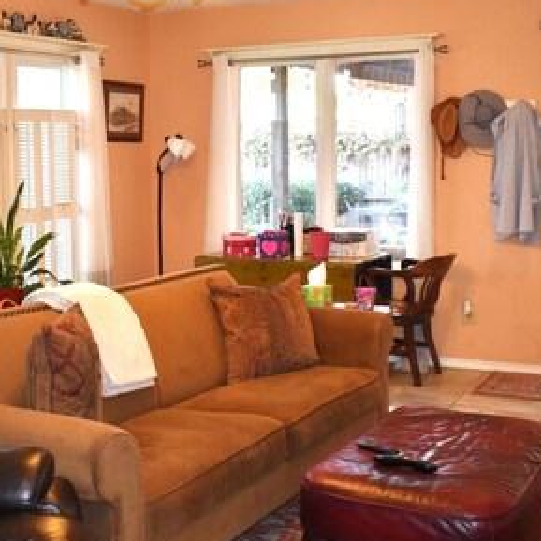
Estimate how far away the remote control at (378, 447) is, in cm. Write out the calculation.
Edge pixels: (356, 442), (399, 453)
True size across the view ≈ 14.0 cm
Size in the image = √((399 − 356)² + (453 − 442)²) = 44 px
Focal length ≈ 980 px
Distance = focal length × true size / size in the image = 980 × 14.0 / 44 = 311.8 cm
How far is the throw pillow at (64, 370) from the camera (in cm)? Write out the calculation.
Edge pixels: (76, 306), (75, 417)
True size across the view ≈ 35.7 cm
Size in the image = √((76 − 75)² + (417 − 306)²) = 111 px
Distance = focal length × true size / size in the image = 980 × 35.7 / 111 = 315.2 cm
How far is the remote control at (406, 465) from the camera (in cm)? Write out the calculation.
Edge pixels: (373, 458), (438, 468)
True size across the view ≈ 20.2 cm
Size in the image = √((438 − 373)² + (468 − 458)²) = 66 px
Distance = focal length × true size / size in the image = 980 × 20.2 / 66 = 299.9 cm
